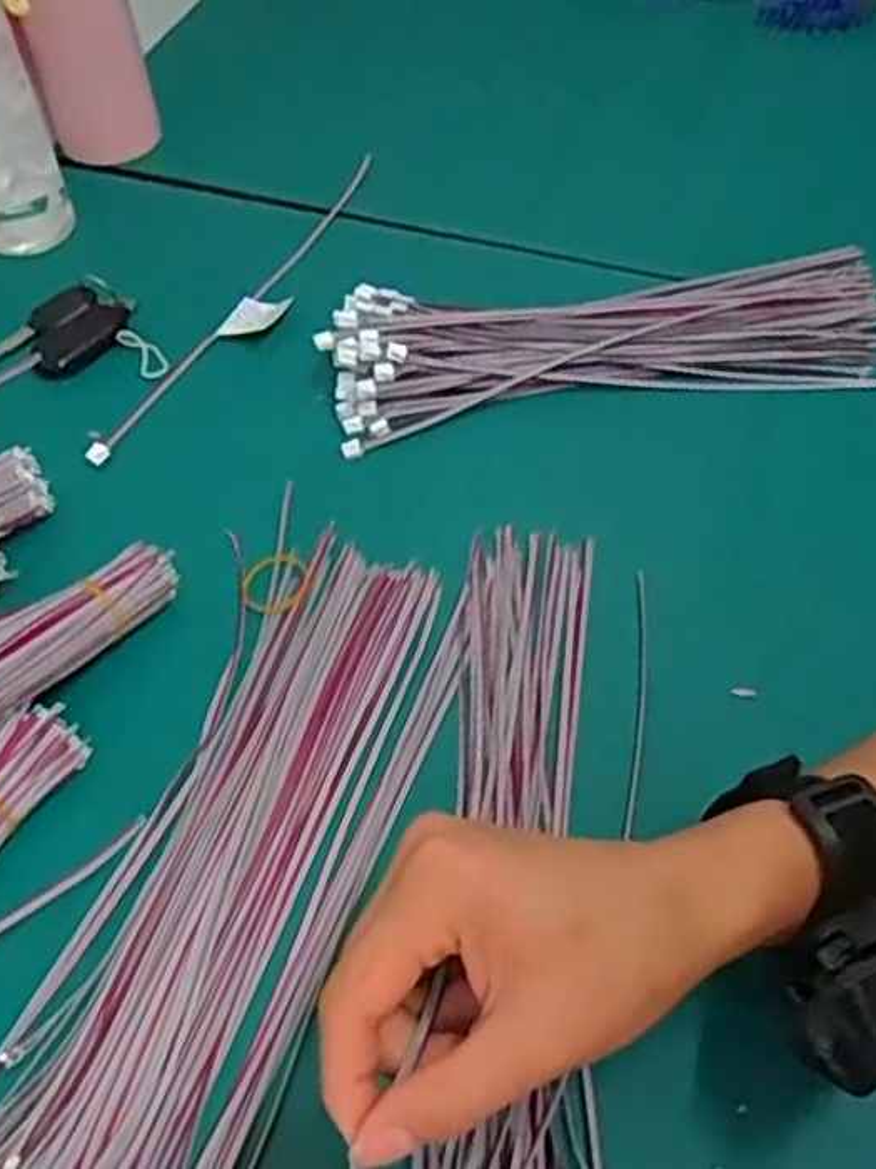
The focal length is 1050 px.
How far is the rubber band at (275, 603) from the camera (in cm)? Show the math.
Endpoints: (239, 585), (301, 585)
Physical size ≈ 2.9 cm
Apparent size = 301 - 239 = 62 px
Depth = focal length * physical size / apparent size = 1050 * 2.9 / 62 = 49.1 cm
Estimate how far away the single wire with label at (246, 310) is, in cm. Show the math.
Endpoints: (372, 164), (88, 464)
Physical size ≈ 23.8 cm
Apparent size = sqrt((372 - 88)^2 + (464 - 164)^2) = 413 px
Depth = focal length * physical size / apparent size = 1050 * 23.8 / 413 = 60.5 cm
